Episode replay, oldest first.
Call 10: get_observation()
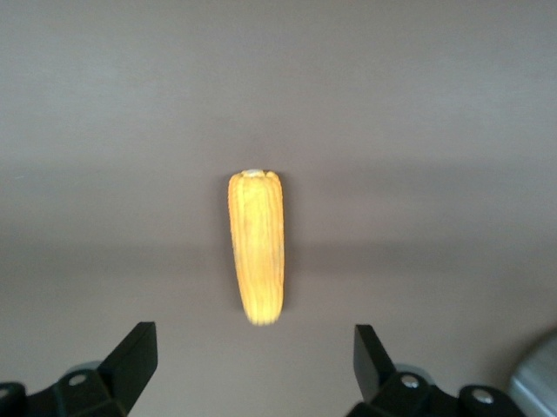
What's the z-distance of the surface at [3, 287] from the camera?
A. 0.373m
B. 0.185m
A
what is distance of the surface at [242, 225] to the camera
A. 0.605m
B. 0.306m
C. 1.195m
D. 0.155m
B
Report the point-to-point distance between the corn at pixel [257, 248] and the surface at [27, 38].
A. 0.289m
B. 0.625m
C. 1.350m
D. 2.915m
A
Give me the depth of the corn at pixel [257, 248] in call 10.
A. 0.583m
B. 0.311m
B
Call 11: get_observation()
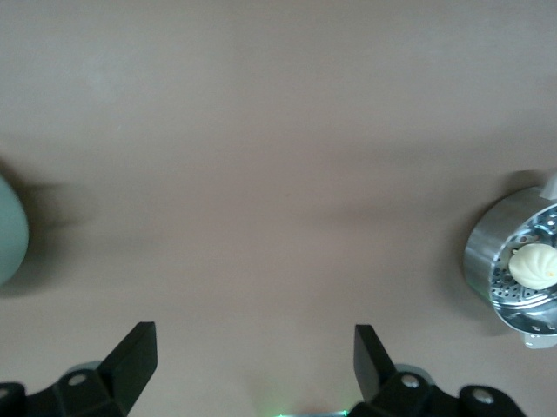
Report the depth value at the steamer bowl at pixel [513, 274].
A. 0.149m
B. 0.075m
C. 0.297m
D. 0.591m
D
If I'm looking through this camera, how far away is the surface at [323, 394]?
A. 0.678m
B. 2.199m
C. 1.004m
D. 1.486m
A
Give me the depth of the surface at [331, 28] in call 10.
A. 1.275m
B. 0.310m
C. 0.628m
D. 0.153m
B
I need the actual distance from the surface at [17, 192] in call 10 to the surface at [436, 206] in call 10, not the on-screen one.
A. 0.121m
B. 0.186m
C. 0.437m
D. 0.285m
C
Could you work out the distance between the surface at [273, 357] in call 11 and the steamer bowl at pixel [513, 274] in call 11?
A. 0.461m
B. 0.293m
A
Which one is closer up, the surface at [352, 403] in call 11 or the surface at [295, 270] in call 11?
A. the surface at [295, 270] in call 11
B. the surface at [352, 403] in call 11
A
